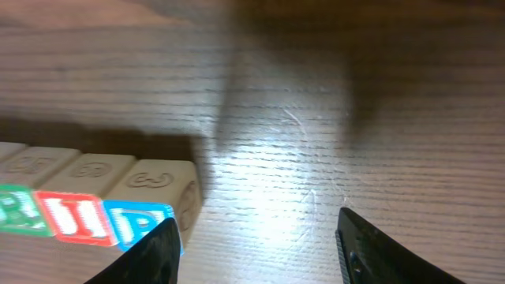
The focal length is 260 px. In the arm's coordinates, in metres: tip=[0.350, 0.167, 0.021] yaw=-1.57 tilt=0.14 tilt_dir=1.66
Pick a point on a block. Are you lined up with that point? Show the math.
Block: at (27, 170)
Going straight down, the gripper lands at: (259, 184)
Error right in the image ~ -0.102 m
Error up in the image ~ 0.012 m
Image right, in the arm's axes = (cos(yaw), sin(yaw)) = (cos(-1.57), sin(-1.57)) = (0.001, -1.000)
Image up, in the arm's axes = (-sin(yaw), cos(yaw)) = (1.000, 0.001)
Move = error right * image right + error up * image up = -0.102 * (0.001, -1.000) + 0.012 * (1.000, 0.001) = (0.012, 0.102) m
New position = tip + move = (0.350, 0.167) + (0.012, 0.102) = (0.362, 0.269) m
Distance to move = sqrt(0.012**2 + 0.102**2) = 0.103 m
Lined up (within 0.02 m)? 0.103 >= 0.02, so no
